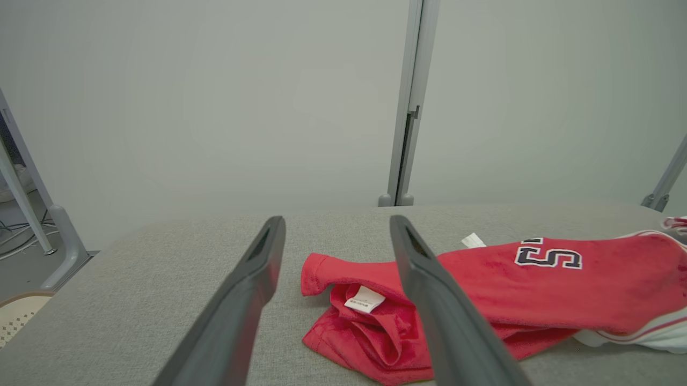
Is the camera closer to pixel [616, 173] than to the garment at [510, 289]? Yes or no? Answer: no
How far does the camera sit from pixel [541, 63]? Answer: Maybe 68.7 cm.
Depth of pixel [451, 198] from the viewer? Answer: 86.6 cm, roughly.
